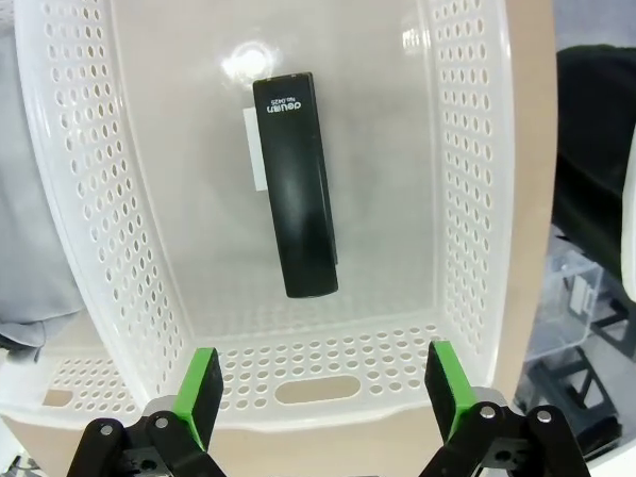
In camera coordinates, point <137, 438> has a depth of 3.5in.
Between point <129, 235> and point <219, 284>, the object deeper in the scene is point <219, 284>.
Point <19, 384> is farther from the camera than point <20, 328> by 1.8in.
Point <129, 235> lies at a distance from point <459, 432> of about 7.8in.
The depth of point <47, 368> minus the depth of point <459, 432> comes out to 6.5in.
The distance separating point <20, 328> and point <219, 284> is roughly 5.6in.
The 3D distance between point <137, 438> and point <47, 368> comes to 9.9in.
